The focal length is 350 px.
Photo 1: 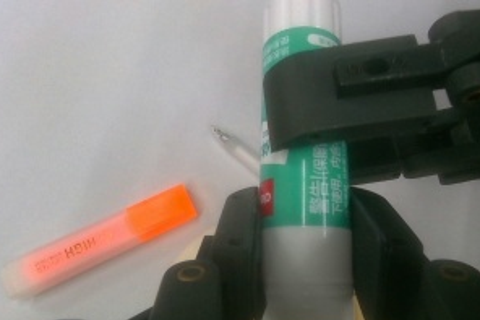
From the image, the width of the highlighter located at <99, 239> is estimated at 0.023 meters.
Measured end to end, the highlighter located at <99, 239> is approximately 0.122 meters.
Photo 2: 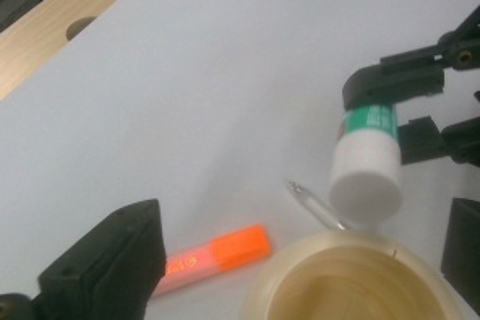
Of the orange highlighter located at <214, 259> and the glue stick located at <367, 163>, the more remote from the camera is the orange highlighter.
